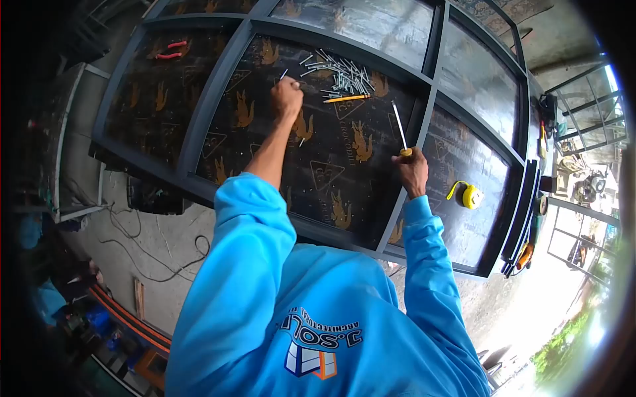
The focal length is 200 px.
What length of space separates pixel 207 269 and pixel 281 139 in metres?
0.257

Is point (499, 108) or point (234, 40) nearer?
point (234, 40)

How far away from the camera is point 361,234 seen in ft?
1.819

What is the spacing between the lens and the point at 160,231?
1.207 meters

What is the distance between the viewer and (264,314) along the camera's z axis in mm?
164

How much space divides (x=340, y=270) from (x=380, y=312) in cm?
12.1

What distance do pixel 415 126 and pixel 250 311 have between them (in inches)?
22.99

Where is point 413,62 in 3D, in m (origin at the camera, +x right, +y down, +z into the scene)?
(0.282, -0.422, 0.499)

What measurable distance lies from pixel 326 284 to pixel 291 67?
53.3 centimetres

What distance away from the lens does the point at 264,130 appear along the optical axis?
498mm

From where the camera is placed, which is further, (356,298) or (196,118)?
(196,118)

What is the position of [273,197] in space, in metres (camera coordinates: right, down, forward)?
(-0.072, 0.003, 0.280)

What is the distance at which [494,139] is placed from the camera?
541 millimetres

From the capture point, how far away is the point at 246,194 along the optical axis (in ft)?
0.824

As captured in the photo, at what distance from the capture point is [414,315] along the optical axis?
0.309m

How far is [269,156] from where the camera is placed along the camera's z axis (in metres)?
0.322

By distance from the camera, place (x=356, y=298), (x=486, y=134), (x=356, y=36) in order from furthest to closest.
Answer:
(x=486, y=134), (x=356, y=36), (x=356, y=298)

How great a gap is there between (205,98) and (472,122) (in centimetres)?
82.7

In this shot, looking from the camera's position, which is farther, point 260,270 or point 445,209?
point 445,209

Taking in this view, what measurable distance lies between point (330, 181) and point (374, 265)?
9.46 inches

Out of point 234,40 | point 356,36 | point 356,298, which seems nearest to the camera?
point 356,298

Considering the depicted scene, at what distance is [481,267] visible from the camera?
2.018 feet

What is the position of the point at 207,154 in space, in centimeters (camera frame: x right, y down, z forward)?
(-32.7, -11.3, 49.0)
